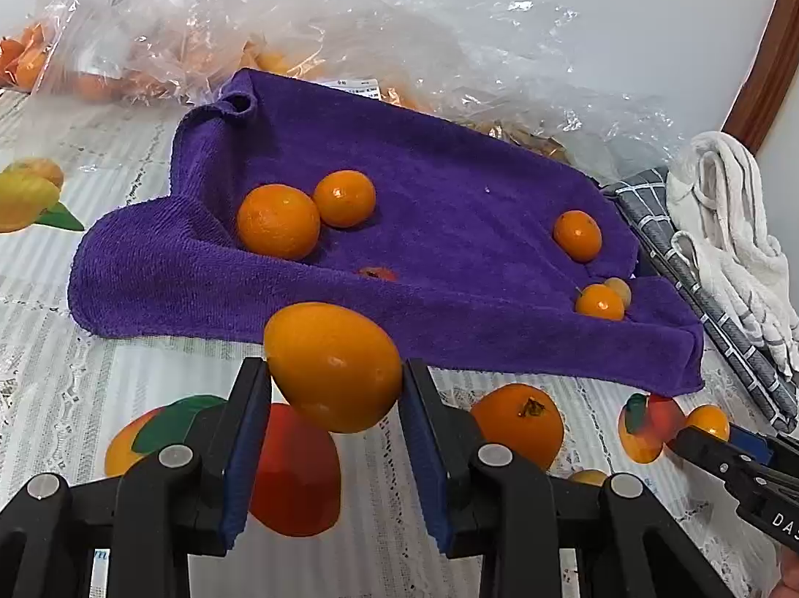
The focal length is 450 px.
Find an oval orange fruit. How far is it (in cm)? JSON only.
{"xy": [277, 222], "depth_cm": 20.0}
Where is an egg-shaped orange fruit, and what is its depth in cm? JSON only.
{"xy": [334, 363], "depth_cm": 10.7}
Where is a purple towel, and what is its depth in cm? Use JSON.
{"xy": [277, 120], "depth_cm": 31.6}
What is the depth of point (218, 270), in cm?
16.1
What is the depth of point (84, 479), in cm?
11.8
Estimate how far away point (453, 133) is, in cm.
34.9
